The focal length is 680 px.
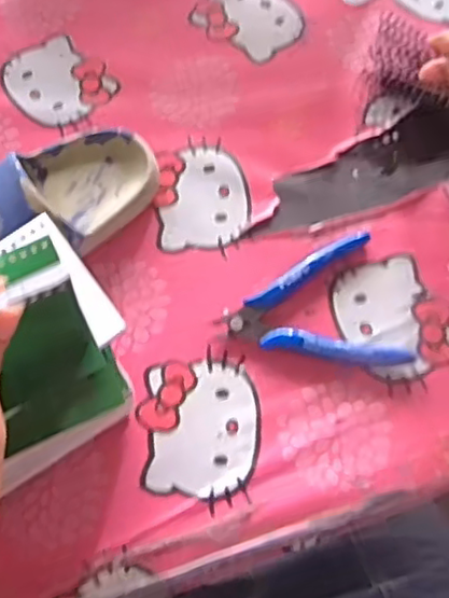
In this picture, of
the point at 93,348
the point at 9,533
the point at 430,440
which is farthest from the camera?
the point at 430,440

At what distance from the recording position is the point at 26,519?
40.7 centimetres

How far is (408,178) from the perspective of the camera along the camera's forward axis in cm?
50.0

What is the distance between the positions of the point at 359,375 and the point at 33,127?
0.28 m

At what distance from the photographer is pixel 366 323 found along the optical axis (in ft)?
1.52

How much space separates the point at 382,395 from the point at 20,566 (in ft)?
0.76

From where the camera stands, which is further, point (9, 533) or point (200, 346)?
point (200, 346)

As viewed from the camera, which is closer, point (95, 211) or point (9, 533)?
point (9, 533)

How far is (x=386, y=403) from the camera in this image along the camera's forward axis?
17.64 inches

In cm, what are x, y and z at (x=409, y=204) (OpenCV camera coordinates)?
(12.9, -6.8, 49.2)

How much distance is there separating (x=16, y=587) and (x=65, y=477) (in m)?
0.06

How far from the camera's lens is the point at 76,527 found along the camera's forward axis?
411mm

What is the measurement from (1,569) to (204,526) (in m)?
0.11

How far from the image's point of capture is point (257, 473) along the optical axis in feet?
1.41

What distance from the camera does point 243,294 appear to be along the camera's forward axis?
0.46m

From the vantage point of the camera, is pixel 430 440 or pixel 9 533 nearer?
pixel 9 533

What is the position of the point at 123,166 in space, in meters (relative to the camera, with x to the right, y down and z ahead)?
(-0.071, -0.092, 0.467)

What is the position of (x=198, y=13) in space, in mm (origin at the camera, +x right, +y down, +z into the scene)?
(-20, -230, 525)

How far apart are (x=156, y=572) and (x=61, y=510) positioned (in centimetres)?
6.3

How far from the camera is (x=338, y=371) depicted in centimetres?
45.2

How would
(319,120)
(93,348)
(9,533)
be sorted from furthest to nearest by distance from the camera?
(319,120) → (9,533) → (93,348)

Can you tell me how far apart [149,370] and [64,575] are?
4.78 inches

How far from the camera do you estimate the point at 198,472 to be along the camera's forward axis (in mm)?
425
